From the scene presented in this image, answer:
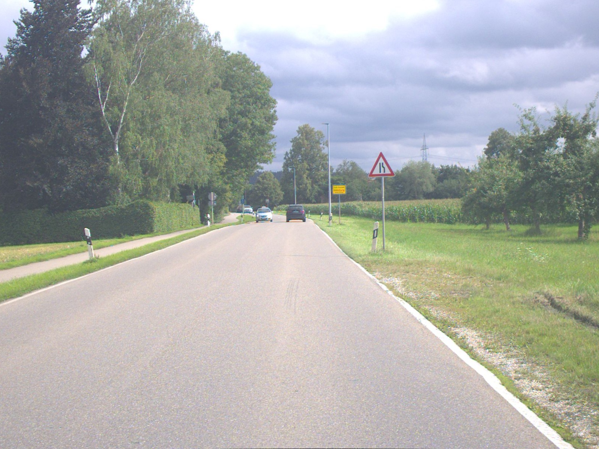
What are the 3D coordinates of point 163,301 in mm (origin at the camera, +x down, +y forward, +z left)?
(1171, 19801, 2096)

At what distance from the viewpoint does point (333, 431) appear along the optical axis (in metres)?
8.48

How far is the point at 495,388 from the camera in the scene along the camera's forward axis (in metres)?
10.6

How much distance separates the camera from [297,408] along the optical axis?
31.3 feet

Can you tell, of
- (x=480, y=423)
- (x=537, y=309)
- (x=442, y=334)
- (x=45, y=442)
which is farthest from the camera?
(x=537, y=309)

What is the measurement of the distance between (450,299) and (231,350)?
25.9 feet

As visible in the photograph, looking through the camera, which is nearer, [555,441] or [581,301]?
[555,441]

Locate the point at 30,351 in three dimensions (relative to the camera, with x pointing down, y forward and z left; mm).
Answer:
(1291, 13194, 2754)

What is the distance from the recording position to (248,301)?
64.3 feet

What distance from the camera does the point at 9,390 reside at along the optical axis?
10.6 metres

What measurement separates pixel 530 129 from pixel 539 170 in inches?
110

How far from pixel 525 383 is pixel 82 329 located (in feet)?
21.0

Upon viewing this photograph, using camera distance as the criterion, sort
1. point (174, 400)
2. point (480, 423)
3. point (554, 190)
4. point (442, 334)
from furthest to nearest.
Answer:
point (554, 190)
point (442, 334)
point (174, 400)
point (480, 423)

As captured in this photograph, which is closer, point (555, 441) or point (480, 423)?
point (555, 441)

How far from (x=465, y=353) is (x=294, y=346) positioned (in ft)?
5.93

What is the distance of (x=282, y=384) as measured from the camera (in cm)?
1075

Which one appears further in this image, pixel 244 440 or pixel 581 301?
pixel 581 301

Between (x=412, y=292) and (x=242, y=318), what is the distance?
5.92 metres

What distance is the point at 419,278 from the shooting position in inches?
997

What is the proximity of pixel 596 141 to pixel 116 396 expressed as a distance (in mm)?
54770

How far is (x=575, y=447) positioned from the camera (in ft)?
27.0

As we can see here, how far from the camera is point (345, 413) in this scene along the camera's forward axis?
9.39m

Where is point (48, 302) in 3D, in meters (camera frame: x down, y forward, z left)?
(1.22, 20.25, 3.95)
